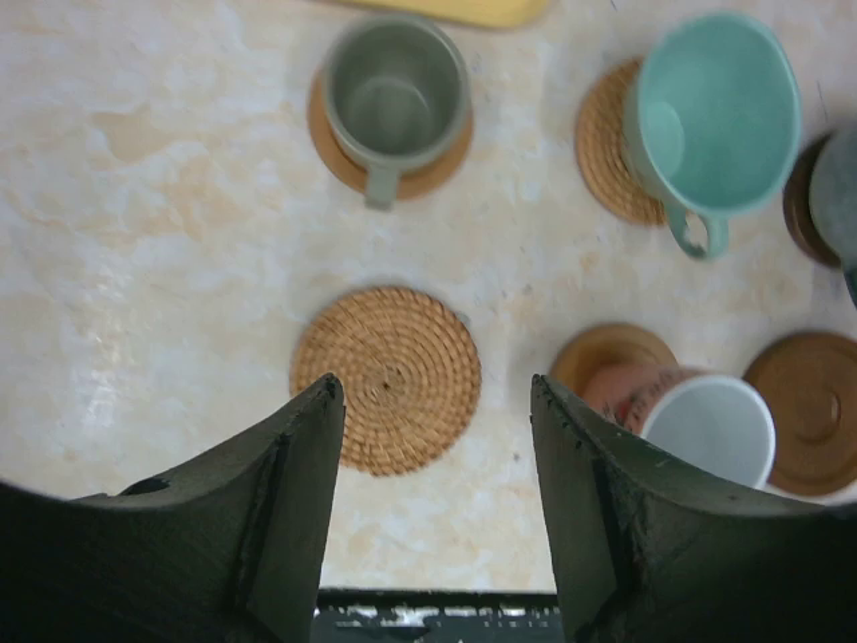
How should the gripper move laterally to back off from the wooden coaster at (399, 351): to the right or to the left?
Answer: Right.
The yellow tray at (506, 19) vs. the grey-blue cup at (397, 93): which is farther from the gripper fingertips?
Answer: The yellow tray.
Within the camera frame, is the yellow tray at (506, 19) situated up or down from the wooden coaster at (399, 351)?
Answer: Up.
